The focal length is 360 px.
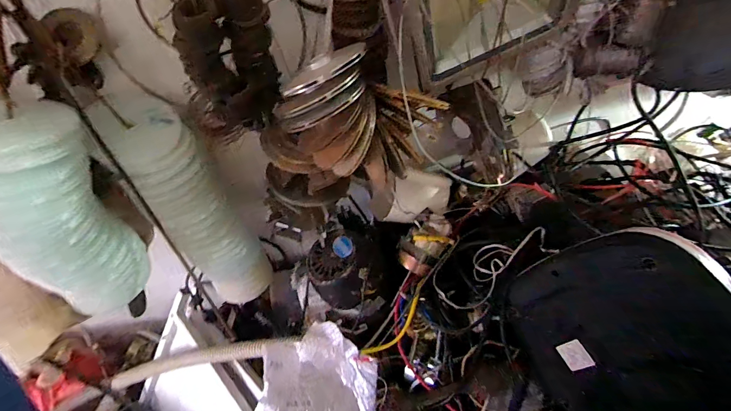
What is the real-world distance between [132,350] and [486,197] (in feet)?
3.244

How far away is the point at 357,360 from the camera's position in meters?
0.633

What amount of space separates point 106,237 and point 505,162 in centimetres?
57.9

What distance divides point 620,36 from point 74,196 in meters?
0.688

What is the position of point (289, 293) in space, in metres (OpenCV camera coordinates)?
(-0.184, 0.213, 0.869)

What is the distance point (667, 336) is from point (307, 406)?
0.517 metres

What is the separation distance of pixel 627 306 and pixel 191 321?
85.1cm

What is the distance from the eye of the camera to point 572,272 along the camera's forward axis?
0.521 metres

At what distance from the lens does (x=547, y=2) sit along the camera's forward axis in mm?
444

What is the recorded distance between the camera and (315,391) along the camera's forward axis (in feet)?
1.999

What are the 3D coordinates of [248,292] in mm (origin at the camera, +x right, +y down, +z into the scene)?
(-251, 186, 765)

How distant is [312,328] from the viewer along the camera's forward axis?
676 millimetres

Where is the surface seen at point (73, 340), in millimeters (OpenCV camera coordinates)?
(-718, 333, 880)

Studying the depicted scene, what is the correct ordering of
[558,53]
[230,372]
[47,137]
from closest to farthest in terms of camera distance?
[47,137] → [558,53] → [230,372]

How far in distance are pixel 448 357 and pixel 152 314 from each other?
2.375 feet

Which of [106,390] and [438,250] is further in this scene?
[106,390]

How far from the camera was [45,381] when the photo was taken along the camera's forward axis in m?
0.824

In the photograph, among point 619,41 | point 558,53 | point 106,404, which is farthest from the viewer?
point 106,404

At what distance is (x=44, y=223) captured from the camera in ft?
1.265

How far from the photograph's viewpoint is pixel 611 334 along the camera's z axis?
0.490m

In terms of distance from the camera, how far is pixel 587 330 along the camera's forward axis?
51.6cm

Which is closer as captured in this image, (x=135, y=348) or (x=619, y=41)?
(x=619, y=41)

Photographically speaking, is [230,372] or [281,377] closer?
[281,377]
